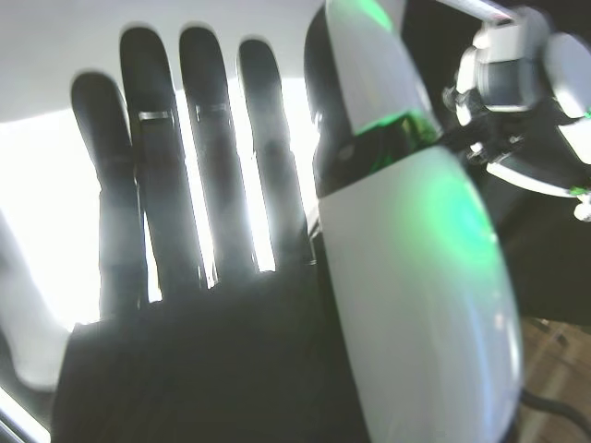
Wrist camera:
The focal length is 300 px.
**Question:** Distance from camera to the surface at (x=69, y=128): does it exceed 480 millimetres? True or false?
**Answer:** false

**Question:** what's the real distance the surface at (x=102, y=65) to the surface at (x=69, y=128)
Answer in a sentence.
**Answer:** Going straight from the surface at (x=102, y=65) to the surface at (x=69, y=128) covers 69 millimetres.

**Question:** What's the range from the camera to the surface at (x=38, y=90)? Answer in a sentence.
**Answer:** From the lens, the surface at (x=38, y=90) is about 241 millimetres away.

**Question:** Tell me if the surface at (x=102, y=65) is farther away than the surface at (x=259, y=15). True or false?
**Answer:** false

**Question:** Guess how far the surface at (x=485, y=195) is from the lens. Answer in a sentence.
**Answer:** By my estimate, the surface at (x=485, y=195) is 726 millimetres from the camera.

